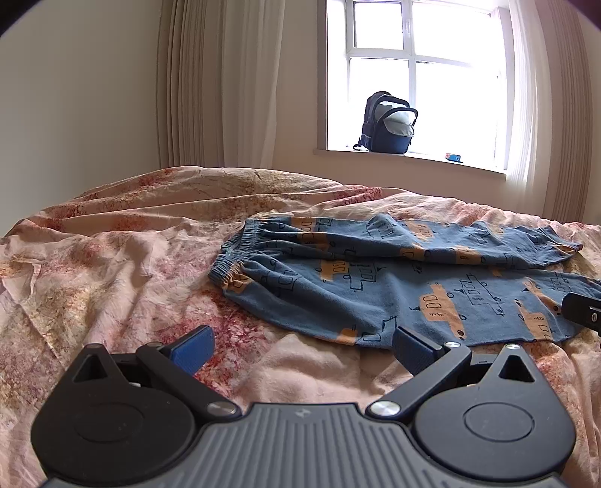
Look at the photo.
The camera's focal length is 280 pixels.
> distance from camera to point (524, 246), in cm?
39.1 cm
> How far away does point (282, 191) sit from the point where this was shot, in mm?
596 mm
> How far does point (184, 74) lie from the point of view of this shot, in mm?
1634 mm
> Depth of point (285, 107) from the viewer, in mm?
1667 mm
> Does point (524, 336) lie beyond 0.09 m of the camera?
yes
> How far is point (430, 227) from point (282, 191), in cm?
31.9 cm
